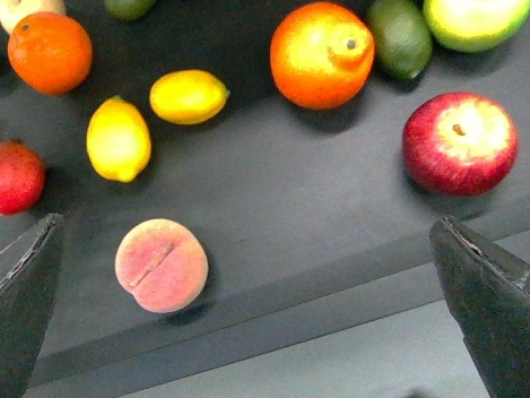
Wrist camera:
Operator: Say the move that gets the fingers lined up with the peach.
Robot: 0.046 m left and 0.209 m down
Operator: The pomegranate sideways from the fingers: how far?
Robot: 0.215 m left
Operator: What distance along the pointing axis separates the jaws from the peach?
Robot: about 0.191 m
